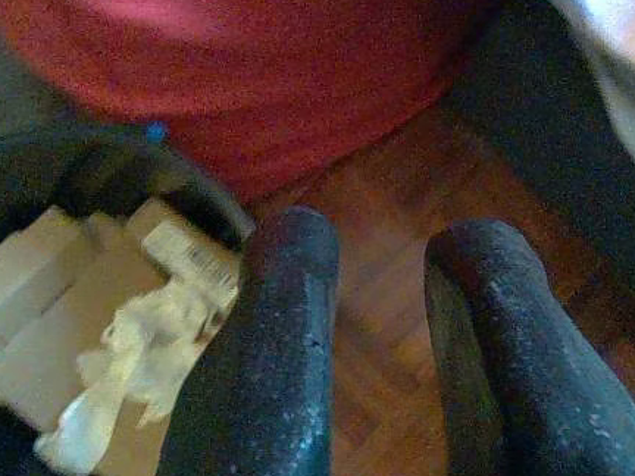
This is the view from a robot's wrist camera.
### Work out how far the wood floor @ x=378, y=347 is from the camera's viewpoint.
65.2 cm

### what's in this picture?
two dark gripper fingers point over a wooden floor, with a dark bin holding cardboard and crumpled pale material on the left and red fabric at the top.

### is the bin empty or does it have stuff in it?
it has stuff in it.

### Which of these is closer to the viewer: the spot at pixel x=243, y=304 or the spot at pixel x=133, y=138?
the spot at pixel x=243, y=304

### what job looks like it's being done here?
it's hard to say for sure, but it may be putting trash into a bin or picking something out of it.

